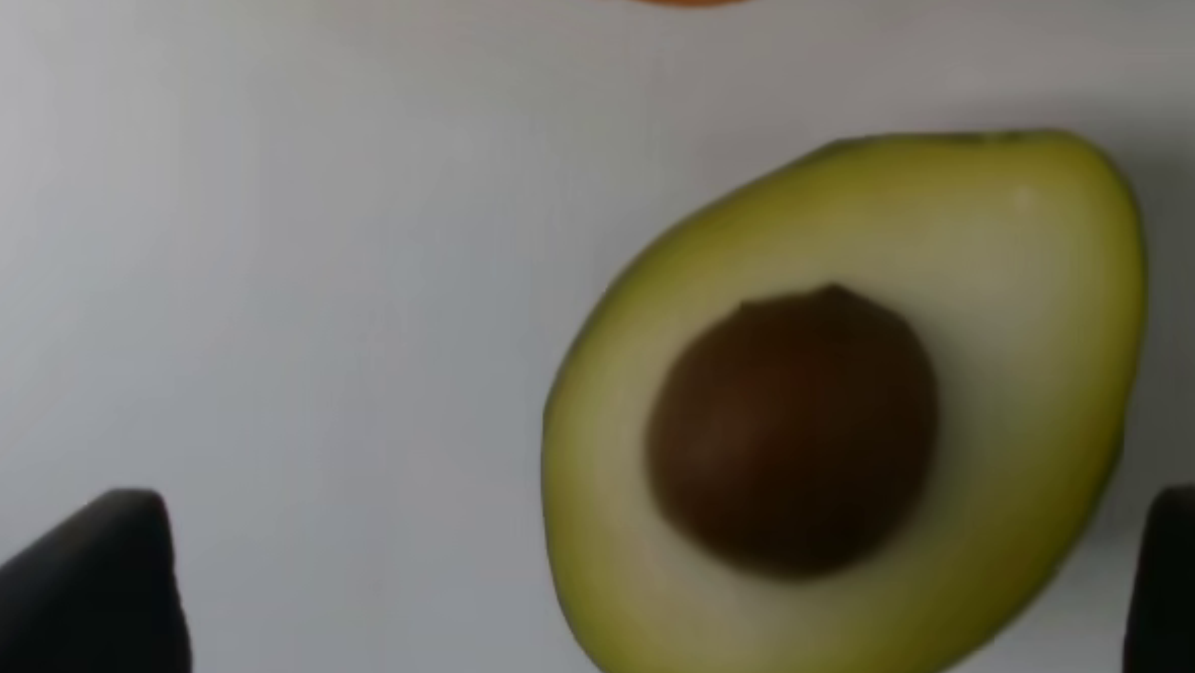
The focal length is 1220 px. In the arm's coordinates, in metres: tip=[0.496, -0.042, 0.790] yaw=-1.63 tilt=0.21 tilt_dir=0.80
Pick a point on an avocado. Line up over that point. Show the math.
Avocado: pixel (833, 420)
Spot straight below the gripper: (685, 392)
Offset right in the picture ≈ 0.019 m
Offset up in the picture ≈ -0.001 m
Picture right, in the arm's axes = (cos(yaw), sin(yaw)) = (cos(-1.63), sin(-1.63)) = (-0.059, -0.998)
Picture up, in the arm's axes = (-sin(yaw), cos(yaw)) = (0.998, -0.059)
Move = offset right × picture right + offset up × picture up = 0.019 × (-0.059, -0.998) + (-0.001) × (0.998, -0.059) = (-0.002, -0.019) m
Goal = tip + move = (0.496, -0.042) + (-0.002, -0.019) = (0.494, -0.061) m
Length of the move = √((-0.002)² + (-0.019)²) = 0.019 m
Lined up to begin with (within 0.02 m)? 0.019 < 0.02, so yes
